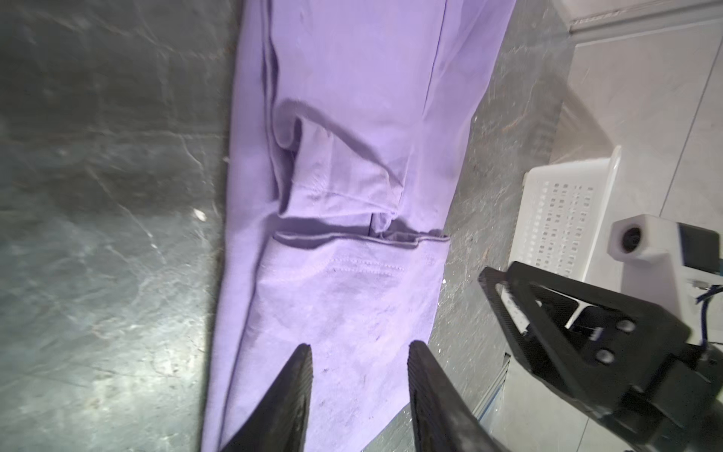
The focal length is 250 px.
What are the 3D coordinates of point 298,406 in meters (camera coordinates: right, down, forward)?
(-0.019, 0.054, 0.076)

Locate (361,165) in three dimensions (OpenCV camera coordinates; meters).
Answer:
(0.000, -0.025, 0.133)

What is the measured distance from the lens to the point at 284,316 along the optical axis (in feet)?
0.446

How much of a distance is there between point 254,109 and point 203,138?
2.5 centimetres

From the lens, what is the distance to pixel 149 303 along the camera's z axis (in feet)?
0.356

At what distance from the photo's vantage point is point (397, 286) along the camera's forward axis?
18.8 centimetres

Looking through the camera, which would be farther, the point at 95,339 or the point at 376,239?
the point at 376,239

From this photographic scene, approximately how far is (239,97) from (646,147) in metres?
0.684

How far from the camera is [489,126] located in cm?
29.4

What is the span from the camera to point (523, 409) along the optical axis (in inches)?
27.38

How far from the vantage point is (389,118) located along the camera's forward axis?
158 mm

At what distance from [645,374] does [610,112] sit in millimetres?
556

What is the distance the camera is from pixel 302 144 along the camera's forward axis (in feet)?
0.376

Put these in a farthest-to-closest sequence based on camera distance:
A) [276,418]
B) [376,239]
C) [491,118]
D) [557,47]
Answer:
[557,47] > [491,118] > [376,239] > [276,418]

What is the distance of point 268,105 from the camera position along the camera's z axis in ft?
0.383

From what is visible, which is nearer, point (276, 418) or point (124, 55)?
point (276, 418)

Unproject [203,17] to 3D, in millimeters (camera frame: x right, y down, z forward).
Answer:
(-62, -73, 99)

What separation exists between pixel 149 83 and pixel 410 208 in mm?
157

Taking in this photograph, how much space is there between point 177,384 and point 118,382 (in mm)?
23

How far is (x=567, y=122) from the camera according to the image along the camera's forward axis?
53.5cm

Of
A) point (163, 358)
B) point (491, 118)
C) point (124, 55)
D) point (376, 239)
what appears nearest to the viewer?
point (124, 55)

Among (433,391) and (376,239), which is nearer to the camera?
(433,391)
